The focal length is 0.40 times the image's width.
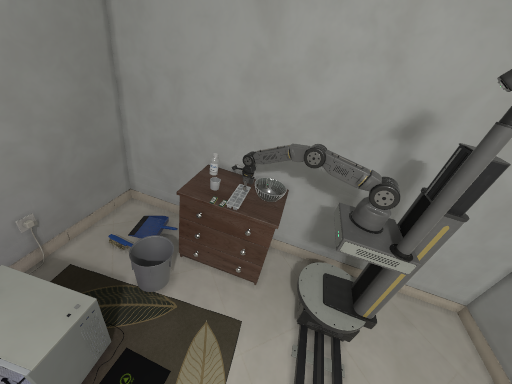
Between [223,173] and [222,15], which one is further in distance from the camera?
[223,173]

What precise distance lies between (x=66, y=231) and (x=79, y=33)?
1.217 meters

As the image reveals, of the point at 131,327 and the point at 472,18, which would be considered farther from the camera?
the point at 131,327

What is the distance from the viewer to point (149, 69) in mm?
1405

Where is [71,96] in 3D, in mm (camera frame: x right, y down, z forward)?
(-1061, -549, 1258)

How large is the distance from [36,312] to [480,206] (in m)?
2.221

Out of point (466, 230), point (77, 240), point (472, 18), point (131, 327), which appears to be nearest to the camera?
point (472, 18)

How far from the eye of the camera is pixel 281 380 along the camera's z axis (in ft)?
3.691

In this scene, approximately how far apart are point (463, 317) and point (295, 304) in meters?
1.306

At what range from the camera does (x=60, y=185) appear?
1359mm

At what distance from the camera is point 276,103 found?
1.304m

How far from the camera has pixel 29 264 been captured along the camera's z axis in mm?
1318

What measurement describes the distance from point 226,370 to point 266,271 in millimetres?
668

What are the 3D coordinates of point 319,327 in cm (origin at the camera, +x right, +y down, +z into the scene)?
(37.1, 79.2, 127.8)

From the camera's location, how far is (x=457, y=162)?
0.829m

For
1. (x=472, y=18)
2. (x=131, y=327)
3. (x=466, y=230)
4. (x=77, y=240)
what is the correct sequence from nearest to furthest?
(x=472, y=18) < (x=131, y=327) < (x=466, y=230) < (x=77, y=240)

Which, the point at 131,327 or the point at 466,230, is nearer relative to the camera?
the point at 131,327

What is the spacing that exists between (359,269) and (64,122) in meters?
2.237

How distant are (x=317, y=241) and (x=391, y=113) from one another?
1012 mm

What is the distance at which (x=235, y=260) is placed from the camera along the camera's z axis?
144.2 cm

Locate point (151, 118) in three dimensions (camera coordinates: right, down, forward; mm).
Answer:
(-753, -530, 1577)

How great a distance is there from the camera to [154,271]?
48.89 inches

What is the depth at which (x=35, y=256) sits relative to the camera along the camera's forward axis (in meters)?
1.338
